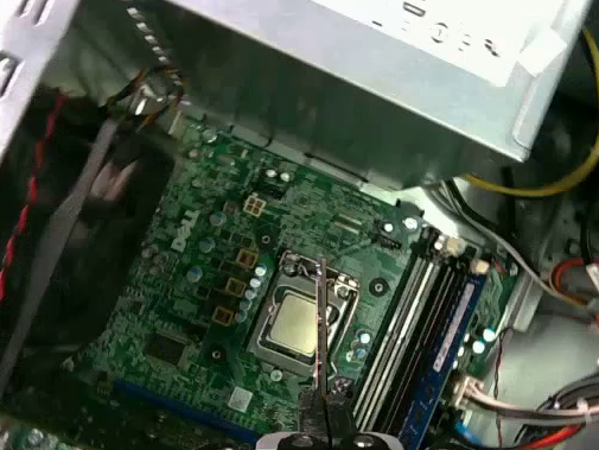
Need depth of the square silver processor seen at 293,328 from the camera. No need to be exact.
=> Approximately 283 millimetres.
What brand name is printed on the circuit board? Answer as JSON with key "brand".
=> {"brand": "DELL"}
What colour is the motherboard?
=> The motherboard is green.
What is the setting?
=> inside an open computer case
